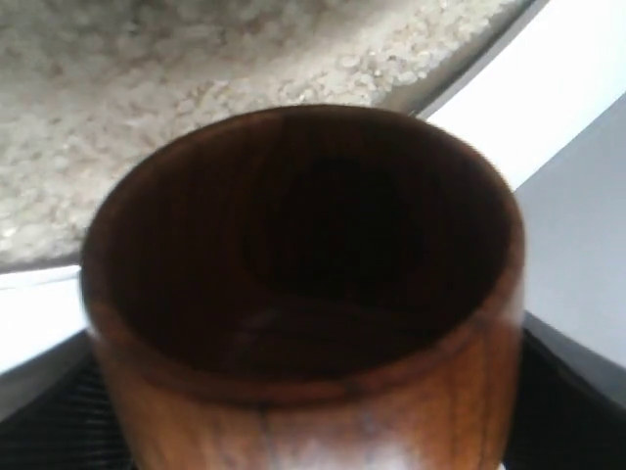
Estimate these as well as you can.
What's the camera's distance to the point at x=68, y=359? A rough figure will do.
roughly 8 centimeters

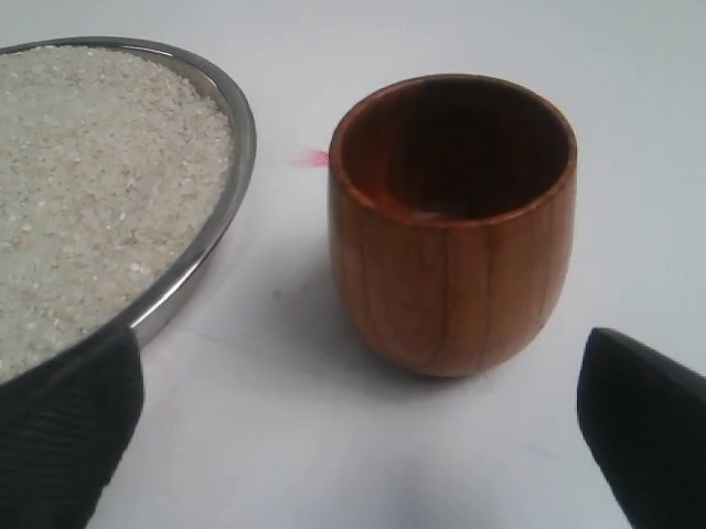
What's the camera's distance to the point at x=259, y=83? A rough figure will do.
roughly 32 centimeters

